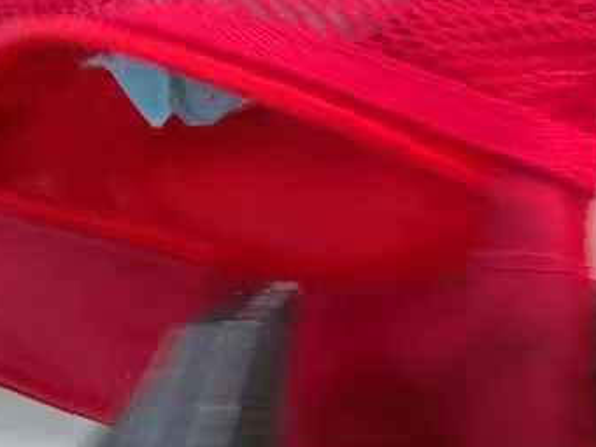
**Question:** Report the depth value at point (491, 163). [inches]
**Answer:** 4.2 in

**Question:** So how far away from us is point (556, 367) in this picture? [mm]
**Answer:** 88 mm

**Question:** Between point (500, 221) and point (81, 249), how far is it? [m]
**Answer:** 0.076 m

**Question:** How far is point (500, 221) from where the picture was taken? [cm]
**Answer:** 10.3 cm

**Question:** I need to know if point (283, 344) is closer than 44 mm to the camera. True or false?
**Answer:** false

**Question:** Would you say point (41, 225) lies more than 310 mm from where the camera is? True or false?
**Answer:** false

